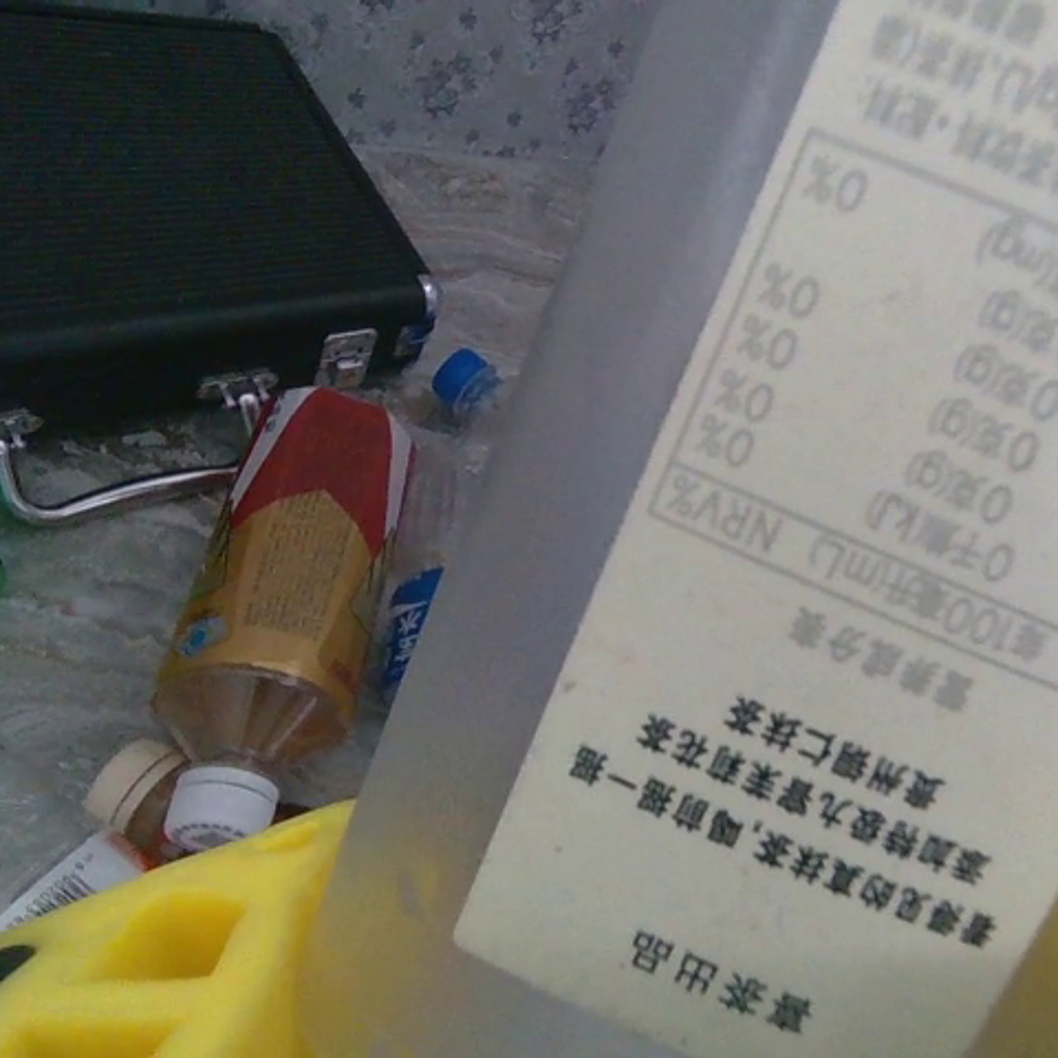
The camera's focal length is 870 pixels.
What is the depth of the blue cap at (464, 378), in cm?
45.8
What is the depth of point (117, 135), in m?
0.38
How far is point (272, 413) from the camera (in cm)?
35.2
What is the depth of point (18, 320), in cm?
31.6
